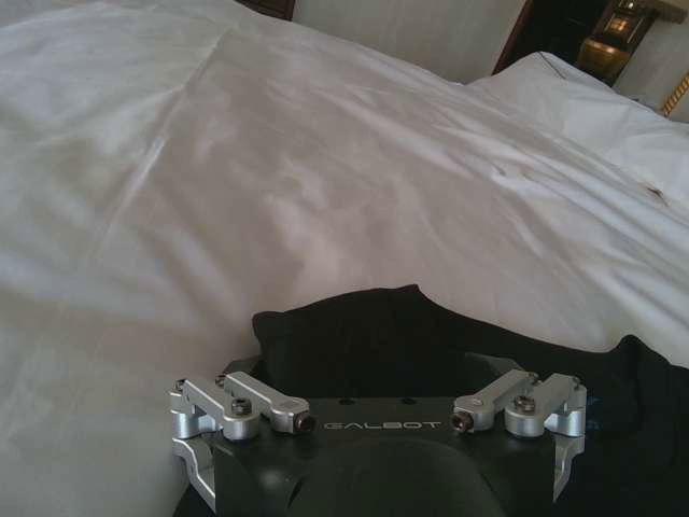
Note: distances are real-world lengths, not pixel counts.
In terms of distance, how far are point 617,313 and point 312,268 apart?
0.837 feet

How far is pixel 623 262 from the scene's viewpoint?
41.2 cm

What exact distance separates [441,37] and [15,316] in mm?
3349

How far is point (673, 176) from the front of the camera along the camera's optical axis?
69.6cm

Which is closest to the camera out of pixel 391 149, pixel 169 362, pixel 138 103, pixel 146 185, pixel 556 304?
pixel 169 362

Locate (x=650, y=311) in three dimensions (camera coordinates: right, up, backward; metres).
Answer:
(0.256, -0.040, -0.355)

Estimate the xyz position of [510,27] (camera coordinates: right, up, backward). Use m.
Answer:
(1.168, 1.685, -3.003)

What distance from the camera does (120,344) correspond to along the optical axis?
16.7cm

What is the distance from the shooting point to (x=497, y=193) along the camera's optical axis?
47.1cm

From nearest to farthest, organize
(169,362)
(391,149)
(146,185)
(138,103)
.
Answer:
(169,362), (146,185), (138,103), (391,149)

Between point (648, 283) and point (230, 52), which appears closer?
point (648, 283)

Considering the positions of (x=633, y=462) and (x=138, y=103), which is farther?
(x=138, y=103)

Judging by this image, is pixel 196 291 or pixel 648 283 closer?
pixel 196 291

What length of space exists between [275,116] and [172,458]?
0.380m

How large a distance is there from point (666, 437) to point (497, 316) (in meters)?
0.109

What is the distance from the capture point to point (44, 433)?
0.437ft

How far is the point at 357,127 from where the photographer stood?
51.7cm

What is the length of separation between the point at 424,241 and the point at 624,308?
0.602 feet

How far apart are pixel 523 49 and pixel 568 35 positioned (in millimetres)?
288

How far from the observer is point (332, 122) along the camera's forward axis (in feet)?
1.650

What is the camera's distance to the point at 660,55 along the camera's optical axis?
6.275 ft

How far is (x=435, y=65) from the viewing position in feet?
10.097

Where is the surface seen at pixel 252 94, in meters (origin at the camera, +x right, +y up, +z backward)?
(-0.107, 0.191, -0.477)
